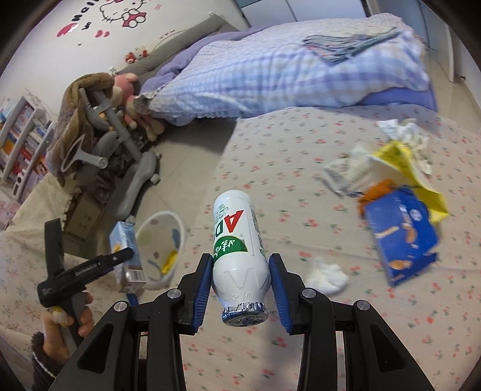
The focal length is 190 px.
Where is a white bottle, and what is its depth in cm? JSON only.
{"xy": [241, 275], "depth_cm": 9.6}
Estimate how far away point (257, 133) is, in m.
0.39
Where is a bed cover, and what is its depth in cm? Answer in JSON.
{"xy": [274, 154], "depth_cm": 32.4}
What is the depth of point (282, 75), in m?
0.37
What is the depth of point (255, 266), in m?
0.10
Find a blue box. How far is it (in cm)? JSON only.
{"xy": [399, 242], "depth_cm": 14.5}
